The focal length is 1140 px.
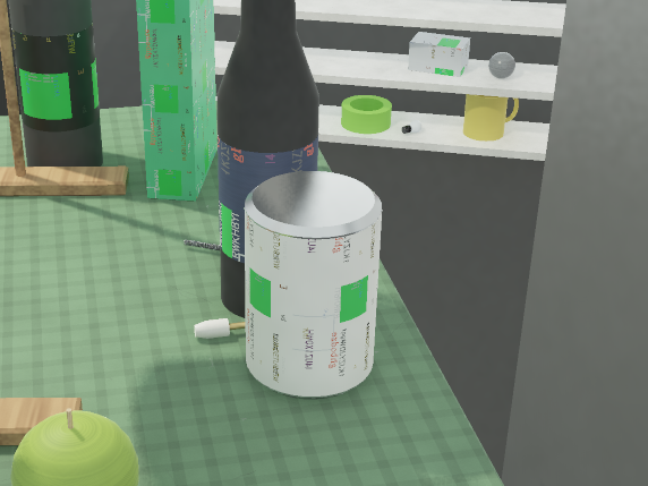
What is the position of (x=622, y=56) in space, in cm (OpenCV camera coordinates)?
(24.9, -15.6, 96.8)

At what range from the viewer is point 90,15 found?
833 millimetres

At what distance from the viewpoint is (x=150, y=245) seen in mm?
784

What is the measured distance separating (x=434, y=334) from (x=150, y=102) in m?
1.161

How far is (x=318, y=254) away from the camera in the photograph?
587 mm

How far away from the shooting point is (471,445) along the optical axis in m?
0.607

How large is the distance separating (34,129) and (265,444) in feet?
1.212

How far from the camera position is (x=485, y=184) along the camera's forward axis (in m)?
2.392

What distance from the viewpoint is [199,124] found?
0.837 m

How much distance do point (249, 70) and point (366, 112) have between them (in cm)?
192.2

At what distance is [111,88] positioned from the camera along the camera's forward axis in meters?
2.810

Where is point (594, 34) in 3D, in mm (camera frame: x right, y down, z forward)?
(236, -182, 1014)

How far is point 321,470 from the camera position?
0.586 m

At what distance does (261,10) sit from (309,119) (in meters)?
0.069

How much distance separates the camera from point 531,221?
2253 mm

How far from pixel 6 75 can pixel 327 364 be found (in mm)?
349

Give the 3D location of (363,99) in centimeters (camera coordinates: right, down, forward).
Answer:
(8.9, -32.9, 261.7)
